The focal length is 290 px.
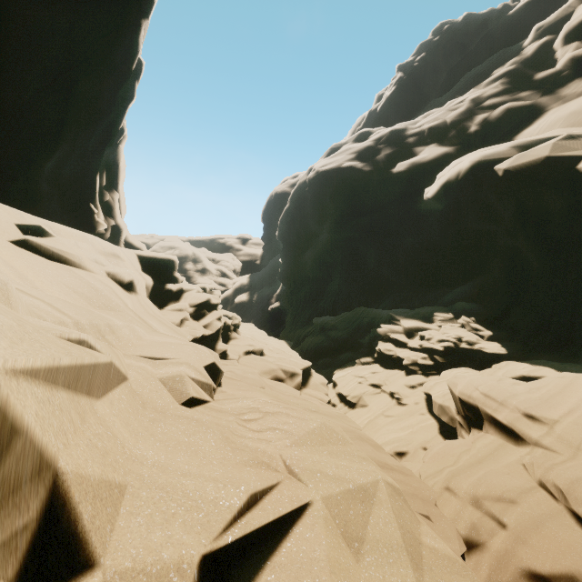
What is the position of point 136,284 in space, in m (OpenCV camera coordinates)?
(-3.70, -0.16, 6.98)

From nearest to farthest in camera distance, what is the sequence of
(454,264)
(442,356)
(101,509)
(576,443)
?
(101,509), (576,443), (442,356), (454,264)

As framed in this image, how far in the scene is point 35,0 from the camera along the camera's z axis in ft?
37.6

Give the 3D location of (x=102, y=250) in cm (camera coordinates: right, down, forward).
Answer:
(-463, -99, 714)

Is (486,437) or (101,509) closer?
(101,509)

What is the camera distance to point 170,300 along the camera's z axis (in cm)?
962

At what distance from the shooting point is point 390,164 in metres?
36.7

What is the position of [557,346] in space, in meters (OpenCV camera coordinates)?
(14.51, 3.04, 15.82)

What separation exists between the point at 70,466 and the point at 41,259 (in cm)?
490

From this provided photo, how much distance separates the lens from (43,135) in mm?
13953

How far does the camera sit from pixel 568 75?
94.4 feet

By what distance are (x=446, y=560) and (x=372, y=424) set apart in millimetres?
13593

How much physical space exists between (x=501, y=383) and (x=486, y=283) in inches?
527

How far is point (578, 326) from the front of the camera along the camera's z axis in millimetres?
15406

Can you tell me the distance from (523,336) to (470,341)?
321 centimetres

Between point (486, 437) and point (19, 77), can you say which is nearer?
point (486, 437)

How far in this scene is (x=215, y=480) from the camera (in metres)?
1.65

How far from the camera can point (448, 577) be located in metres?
2.06

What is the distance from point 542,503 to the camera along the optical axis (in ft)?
22.4

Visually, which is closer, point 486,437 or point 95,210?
point 486,437

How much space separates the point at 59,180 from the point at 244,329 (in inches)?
735

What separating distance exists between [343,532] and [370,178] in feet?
133

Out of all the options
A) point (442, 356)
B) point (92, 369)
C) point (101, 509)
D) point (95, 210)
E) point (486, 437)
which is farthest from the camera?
point (95, 210)
